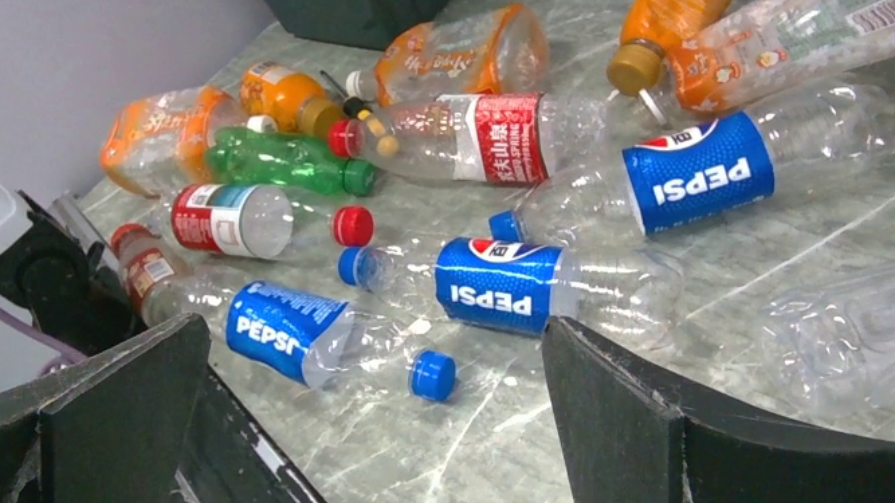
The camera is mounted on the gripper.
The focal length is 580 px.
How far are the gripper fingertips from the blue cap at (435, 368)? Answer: about 0.222 metres
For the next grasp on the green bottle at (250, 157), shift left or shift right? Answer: left
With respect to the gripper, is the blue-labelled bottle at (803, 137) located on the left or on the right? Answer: right
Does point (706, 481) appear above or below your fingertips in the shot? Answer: below
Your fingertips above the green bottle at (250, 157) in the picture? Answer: no
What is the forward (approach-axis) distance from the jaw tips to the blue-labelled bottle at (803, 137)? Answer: about 0.187 metres
